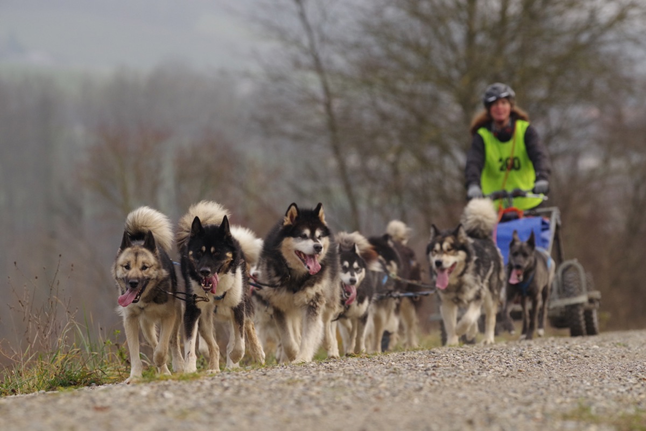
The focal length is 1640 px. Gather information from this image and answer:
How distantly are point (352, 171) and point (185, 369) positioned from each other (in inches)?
1174

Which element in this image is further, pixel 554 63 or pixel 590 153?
pixel 590 153

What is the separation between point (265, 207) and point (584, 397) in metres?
36.6

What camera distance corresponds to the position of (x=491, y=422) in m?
8.08

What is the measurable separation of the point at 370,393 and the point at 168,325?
4386 millimetres

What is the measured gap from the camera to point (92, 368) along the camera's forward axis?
14516mm

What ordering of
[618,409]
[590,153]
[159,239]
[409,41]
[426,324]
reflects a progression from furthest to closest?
[590,153], [409,41], [426,324], [159,239], [618,409]

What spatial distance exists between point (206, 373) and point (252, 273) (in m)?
4.38

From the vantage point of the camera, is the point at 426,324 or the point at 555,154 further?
the point at 555,154

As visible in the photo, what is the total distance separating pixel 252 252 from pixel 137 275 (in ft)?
11.7

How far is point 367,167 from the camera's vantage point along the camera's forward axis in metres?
42.2

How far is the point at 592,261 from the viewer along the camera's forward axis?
48.7 metres

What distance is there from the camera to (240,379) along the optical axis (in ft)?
34.3

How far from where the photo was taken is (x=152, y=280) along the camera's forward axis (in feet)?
43.2

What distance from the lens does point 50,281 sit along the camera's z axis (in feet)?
49.9

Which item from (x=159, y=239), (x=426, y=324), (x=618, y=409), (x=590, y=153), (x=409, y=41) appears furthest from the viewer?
(x=590, y=153)

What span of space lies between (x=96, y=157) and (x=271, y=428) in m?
54.2

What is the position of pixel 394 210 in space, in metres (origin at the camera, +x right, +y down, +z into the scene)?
(1.90, -0.13, 43.25)

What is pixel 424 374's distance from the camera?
11.1 metres

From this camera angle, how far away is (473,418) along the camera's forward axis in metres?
8.21

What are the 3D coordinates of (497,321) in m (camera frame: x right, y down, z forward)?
(2.31, 1.40, 21.73)

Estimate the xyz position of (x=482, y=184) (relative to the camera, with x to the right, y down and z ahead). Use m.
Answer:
(2.08, -0.40, 21.39)

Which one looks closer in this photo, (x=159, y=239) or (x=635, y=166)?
(x=159, y=239)
